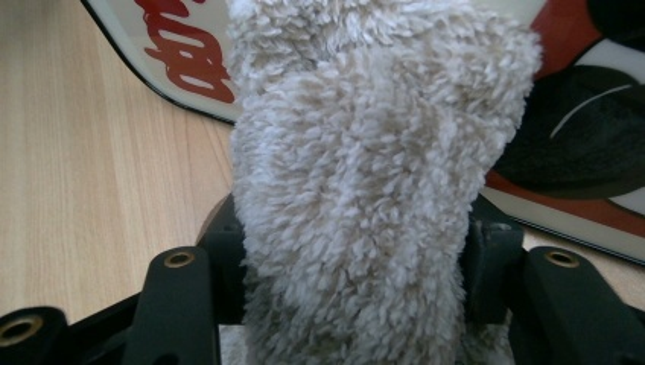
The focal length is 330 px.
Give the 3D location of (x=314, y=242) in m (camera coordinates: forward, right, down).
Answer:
(0.068, -0.002, 0.012)

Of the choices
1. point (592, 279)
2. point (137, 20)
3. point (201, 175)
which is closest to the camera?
point (592, 279)

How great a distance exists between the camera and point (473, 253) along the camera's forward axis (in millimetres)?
74

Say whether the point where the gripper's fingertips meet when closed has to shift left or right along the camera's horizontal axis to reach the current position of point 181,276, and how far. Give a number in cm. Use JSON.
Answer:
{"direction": "left", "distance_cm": 3.6}

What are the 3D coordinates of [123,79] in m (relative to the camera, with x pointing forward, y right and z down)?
(0.179, -0.108, -0.056)

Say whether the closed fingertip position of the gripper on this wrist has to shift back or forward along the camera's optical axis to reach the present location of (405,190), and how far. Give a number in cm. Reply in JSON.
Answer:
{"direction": "back", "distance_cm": 4.4}

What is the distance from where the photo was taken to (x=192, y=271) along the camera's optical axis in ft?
0.211

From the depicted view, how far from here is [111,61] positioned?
0.606 ft

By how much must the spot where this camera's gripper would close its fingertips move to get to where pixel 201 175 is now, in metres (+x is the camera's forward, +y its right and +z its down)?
(0.038, -0.063, -0.009)

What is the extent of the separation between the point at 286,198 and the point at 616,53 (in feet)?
0.242

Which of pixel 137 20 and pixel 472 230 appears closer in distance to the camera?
pixel 472 230

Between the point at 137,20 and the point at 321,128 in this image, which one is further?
the point at 137,20

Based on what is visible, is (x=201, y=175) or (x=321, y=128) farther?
(x=201, y=175)

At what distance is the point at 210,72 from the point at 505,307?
117mm

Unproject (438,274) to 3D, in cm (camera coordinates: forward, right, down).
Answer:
(7.0, 2.5, 2.0)

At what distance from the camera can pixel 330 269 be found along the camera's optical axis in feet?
0.221

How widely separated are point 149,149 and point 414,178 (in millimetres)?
140

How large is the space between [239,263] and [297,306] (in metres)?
0.016

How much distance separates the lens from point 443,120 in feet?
0.221

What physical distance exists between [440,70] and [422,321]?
5.1 centimetres

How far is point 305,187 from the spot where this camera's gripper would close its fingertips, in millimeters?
45

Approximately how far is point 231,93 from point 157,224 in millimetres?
71

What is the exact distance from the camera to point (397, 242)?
2.71 inches

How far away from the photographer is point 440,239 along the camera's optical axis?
0.070m

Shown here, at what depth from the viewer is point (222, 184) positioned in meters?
0.146

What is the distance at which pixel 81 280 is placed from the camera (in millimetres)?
151

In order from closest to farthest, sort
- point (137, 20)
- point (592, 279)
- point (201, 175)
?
point (592, 279) → point (137, 20) → point (201, 175)
